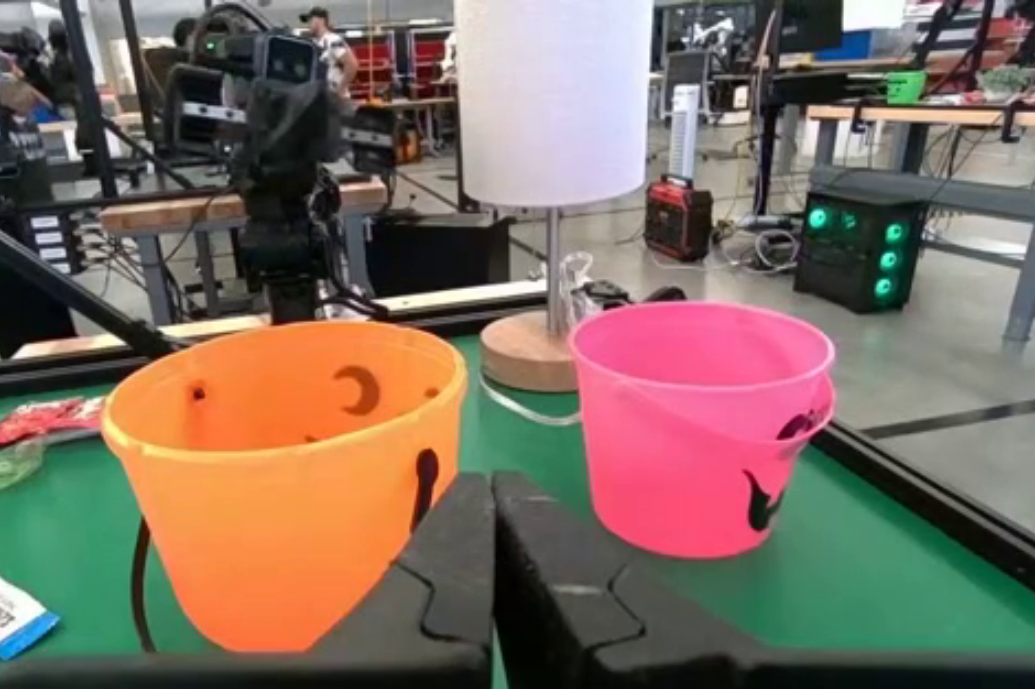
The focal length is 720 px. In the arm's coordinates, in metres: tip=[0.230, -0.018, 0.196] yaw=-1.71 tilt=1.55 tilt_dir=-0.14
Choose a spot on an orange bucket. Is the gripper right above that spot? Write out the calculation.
Orange bucket: at (285, 476)
Going straight down, the gripper lands: below the picture
Gap right in the picture ≈ -0.068 m
Gap up in the picture ≈ 0.157 m
Picture right, in the arm's axes = (cos(yaw), sin(yaw)) = (cos(-1.71), sin(-1.71)) = (-0.139, -0.990)
Picture up, in the arm's axes = (-sin(yaw), cos(yaw)) = (0.990, -0.139)
Move = gap right · picture right + gap up · picture up = -0.068 · (-0.139, -0.990) + 0.157 · (0.990, -0.139) = (0.165, 0.045) m
Goal = tip + move = (0.230, -0.018) + (0.165, 0.045) = (0.395, 0.027) m
Length of the move = √(0.165² + 0.045²) = 0.171 m
Lined up (within 0.02 m)? 0.171 ≥ 0.02, so no
